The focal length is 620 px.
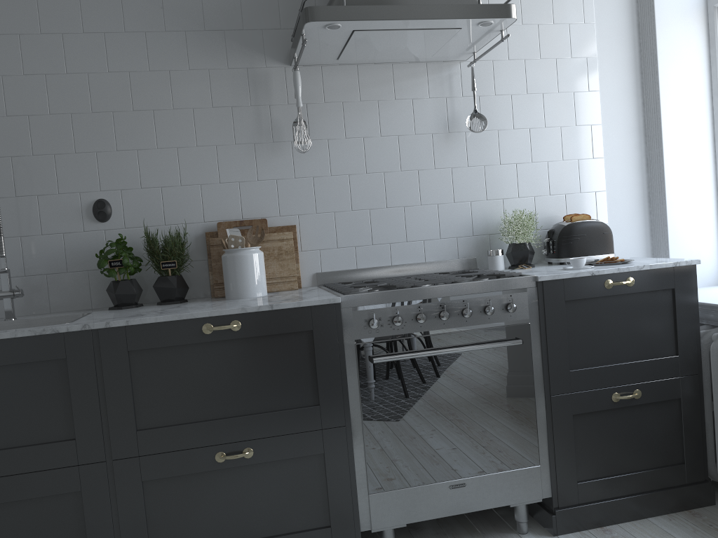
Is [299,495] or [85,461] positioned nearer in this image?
[85,461]

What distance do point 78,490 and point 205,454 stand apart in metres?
0.43

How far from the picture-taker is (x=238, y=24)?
2.75 metres

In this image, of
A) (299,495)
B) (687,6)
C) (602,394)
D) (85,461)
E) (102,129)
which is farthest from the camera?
(687,6)

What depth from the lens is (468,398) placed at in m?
2.38

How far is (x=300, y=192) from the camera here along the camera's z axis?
2.83 meters

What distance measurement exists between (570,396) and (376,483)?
32.9 inches

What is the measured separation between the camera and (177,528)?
2.18m

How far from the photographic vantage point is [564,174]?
309cm

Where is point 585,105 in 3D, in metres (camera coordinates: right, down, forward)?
(1.13, -0.82, 3.10)

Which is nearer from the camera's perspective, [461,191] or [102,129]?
[102,129]

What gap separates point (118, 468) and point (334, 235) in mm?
1325

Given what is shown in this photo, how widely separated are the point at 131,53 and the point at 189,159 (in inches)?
19.8

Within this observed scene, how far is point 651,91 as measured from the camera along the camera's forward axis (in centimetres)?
312

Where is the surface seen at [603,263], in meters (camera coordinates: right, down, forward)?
(1.08, -0.03, 2.76)

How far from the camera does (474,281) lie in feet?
7.77

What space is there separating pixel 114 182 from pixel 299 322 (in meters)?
1.10

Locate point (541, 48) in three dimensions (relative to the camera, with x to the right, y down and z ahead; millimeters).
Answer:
(894, -1079, 3043)

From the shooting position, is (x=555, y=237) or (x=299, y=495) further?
(x=555, y=237)

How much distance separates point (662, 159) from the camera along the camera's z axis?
3.10 m

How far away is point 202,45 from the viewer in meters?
2.72

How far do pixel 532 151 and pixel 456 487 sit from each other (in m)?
1.64

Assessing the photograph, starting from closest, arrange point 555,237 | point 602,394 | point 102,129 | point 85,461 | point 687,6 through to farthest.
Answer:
point 85,461, point 602,394, point 102,129, point 555,237, point 687,6
